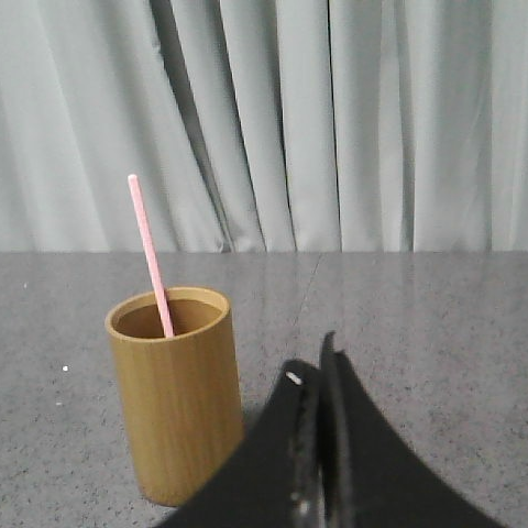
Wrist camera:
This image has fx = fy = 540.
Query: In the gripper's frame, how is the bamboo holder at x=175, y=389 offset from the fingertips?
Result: The fingertips will meet the bamboo holder at x=175, y=389 after a gripper-frame move of 8.6 cm to the left, 12.9 cm down and 18.9 cm forward.
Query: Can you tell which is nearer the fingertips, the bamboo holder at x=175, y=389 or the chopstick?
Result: Considering the bamboo holder and the chopstick, the one nearest the gripper tips turns out to be the bamboo holder.
